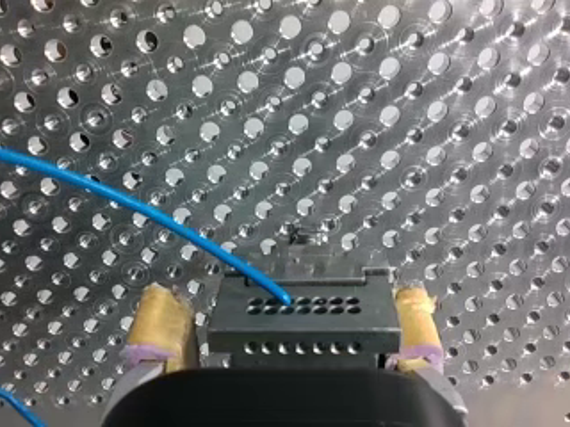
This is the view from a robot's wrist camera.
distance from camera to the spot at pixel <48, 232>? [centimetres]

About 26.1 cm.

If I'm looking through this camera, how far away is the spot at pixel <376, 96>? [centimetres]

About 23.0 cm.

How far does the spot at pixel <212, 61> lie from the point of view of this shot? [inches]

About 8.9 in.

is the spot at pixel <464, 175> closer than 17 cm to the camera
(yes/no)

No.

